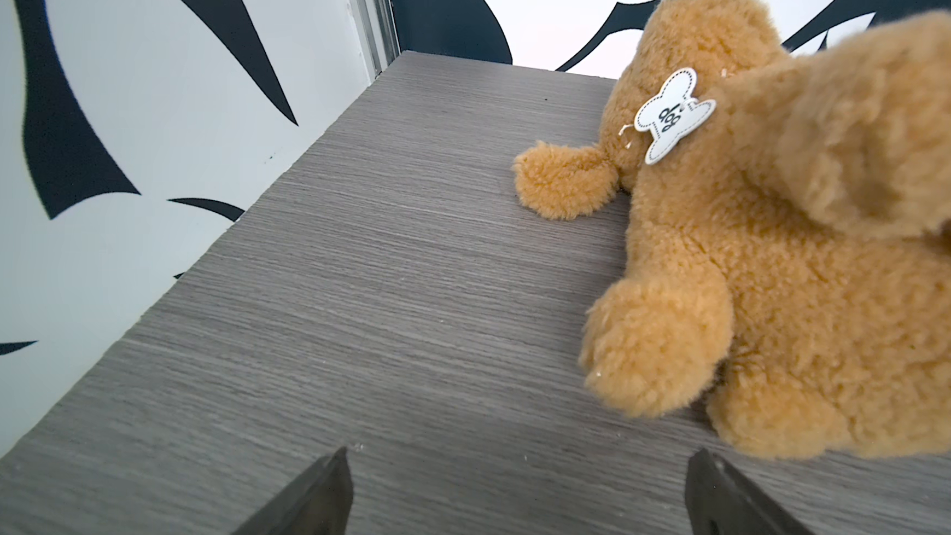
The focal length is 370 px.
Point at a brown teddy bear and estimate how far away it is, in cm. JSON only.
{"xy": [801, 295], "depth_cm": 13.0}
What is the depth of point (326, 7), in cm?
35.8
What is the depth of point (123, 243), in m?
0.225
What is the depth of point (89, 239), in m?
0.210
